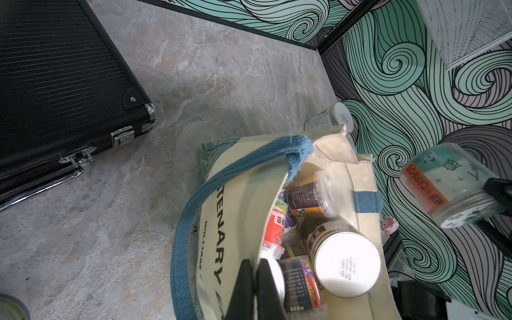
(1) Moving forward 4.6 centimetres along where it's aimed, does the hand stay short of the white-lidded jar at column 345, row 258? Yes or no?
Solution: Yes.
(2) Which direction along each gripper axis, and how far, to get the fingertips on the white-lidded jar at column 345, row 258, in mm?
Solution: Measured from the fingertips in the gripper's frame, the white-lidded jar at column 345, row 258 lies 119 millimetres to the right, 117 millimetres down and 91 millimetres forward.
